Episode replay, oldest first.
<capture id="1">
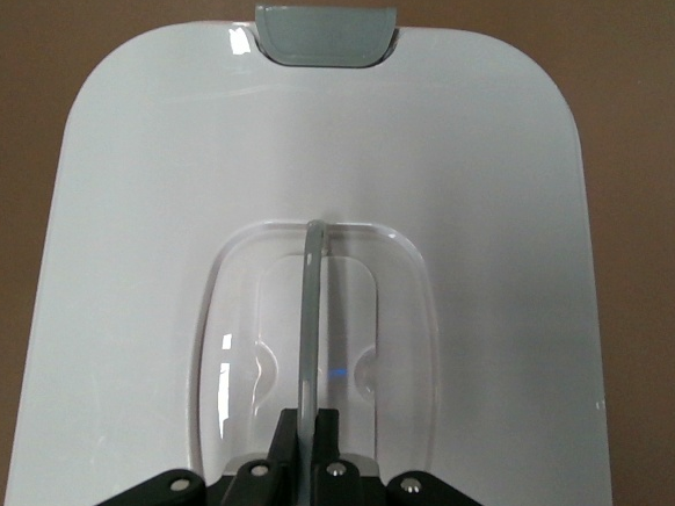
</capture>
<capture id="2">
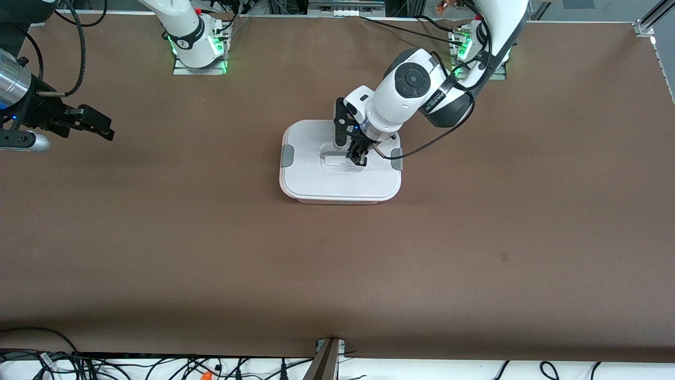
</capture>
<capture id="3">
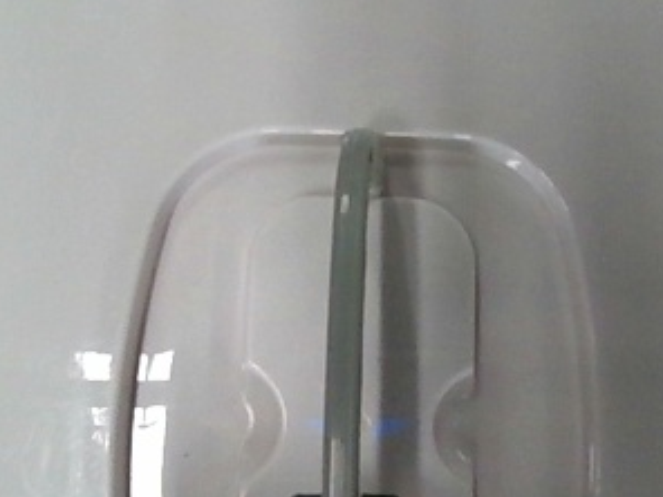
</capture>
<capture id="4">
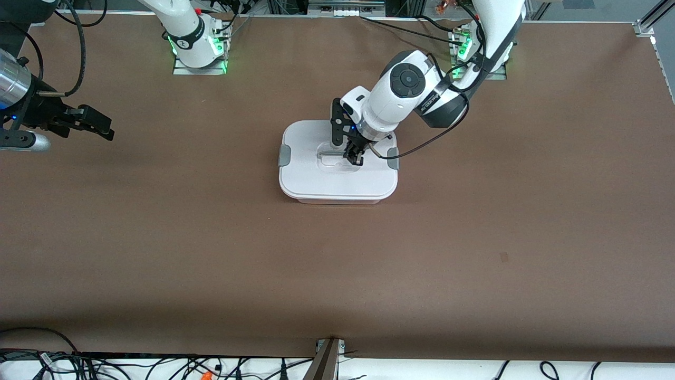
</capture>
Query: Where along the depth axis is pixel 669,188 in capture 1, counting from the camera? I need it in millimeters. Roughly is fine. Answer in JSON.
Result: {"estimate_mm": 371}
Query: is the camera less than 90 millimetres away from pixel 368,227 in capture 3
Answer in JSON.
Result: {"estimate": false}
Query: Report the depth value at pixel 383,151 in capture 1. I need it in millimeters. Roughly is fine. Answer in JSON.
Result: {"estimate_mm": 205}
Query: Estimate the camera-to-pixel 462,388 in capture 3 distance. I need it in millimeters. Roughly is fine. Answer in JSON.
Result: {"estimate_mm": 181}
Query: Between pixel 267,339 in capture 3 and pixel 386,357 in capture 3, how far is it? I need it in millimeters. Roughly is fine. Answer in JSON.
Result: {"estimate_mm": 25}
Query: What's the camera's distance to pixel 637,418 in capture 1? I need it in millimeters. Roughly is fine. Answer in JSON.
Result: {"estimate_mm": 328}
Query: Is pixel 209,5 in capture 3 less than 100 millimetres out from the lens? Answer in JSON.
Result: {"estimate": false}
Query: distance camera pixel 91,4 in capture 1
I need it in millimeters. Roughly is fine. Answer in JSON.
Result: {"estimate_mm": 393}
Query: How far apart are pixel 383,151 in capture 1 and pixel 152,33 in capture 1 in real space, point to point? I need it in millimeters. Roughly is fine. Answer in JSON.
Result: {"estimate_mm": 125}
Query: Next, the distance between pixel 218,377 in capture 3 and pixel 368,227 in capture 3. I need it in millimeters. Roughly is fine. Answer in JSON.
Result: {"estimate_mm": 45}
